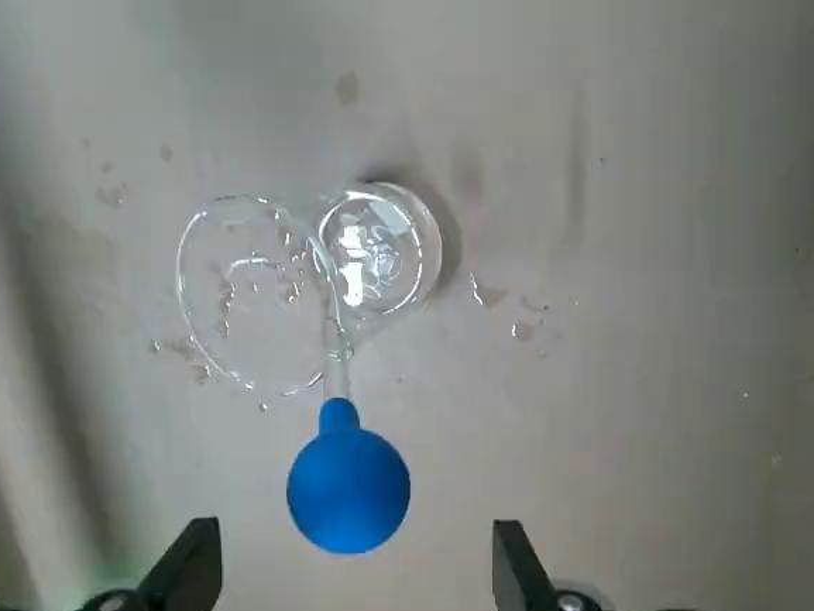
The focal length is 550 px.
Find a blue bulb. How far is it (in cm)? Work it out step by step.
Pixel: (349, 480)
Opposite edges: (320, 547), (377, 435)
Apparent span = √((377 - 320)² + (547 - 435)²) = 126 px
Actual span ≈ 3.3 cm
Depth = focal length × actual span / apparent span = 550 × 3.3 / 126 = 14.4 cm
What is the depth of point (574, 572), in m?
0.350
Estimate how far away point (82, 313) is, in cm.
50.1
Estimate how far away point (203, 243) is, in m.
0.405
